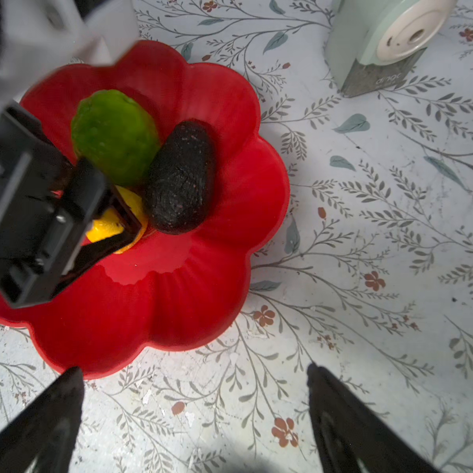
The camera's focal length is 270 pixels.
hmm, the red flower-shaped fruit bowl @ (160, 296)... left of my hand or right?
Left.
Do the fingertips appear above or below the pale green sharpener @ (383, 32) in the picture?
Below.
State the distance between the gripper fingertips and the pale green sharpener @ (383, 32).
9.6 inches.
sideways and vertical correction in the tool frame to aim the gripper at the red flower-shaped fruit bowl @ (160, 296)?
Left by 1.1 inches, down by 2.1 inches.
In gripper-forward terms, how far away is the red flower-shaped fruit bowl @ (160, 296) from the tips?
4.2 inches.
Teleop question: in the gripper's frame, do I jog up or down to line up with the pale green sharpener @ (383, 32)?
Up.
